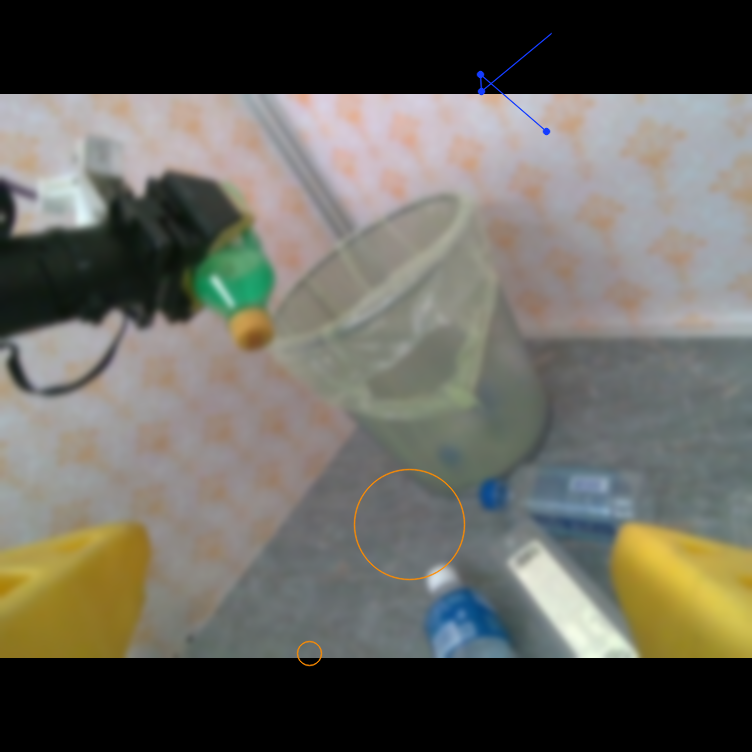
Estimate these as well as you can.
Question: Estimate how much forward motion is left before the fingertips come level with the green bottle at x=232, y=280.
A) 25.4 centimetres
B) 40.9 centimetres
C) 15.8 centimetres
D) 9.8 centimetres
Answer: A

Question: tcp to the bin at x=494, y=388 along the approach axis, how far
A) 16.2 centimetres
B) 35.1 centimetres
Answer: B

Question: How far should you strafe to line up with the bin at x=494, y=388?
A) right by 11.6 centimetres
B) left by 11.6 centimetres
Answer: A

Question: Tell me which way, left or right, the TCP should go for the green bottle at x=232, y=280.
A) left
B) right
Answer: A

